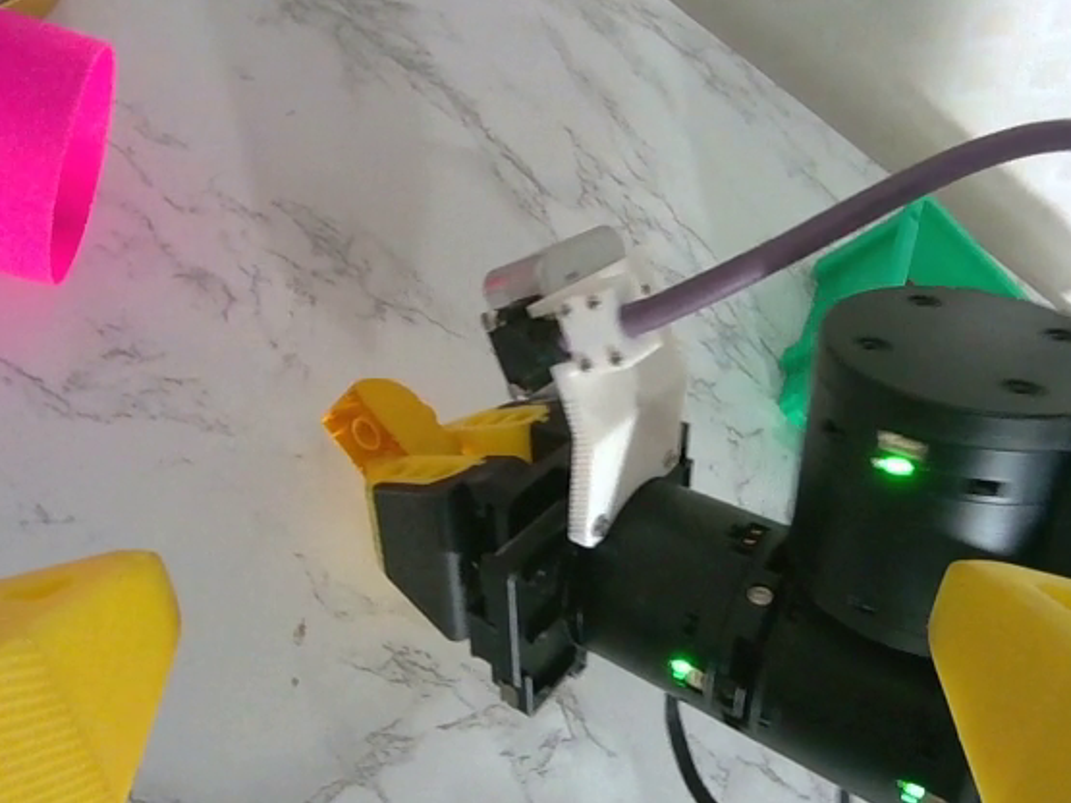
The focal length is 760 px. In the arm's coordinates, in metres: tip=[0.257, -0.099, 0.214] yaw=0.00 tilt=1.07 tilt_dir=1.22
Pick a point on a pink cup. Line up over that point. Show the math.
Pink cup: pixel (22, 87)
Going straight down, the gripper lands at: (228, 672)
Gap right in the image ≈ -0.099 m
Gap up in the image ≈ 0.149 m
Image right, in the arm's axes = (cos(yaw), sin(yaw)) = (cos(0.00), sin(0.00)) = (1.000, 0.000)
Image up, in the arm's axes = (-sin(yaw), cos(yaw)) = (0.000, 1.000)
Move = gap right × image right + gap up × image up = -0.099 × (1.000, 0.000) + 0.149 × (0.000, 1.000) = (-0.099, 0.149) m
Goal = tip + move = (0.257, -0.099) + (-0.099, 0.149) = (0.158, 0.050) m
Distance to move = √((-0.099)² + 0.149²) = 0.179 m
Already lined up (within 0.02 m)? 0.179 ≥ 0.02, so no
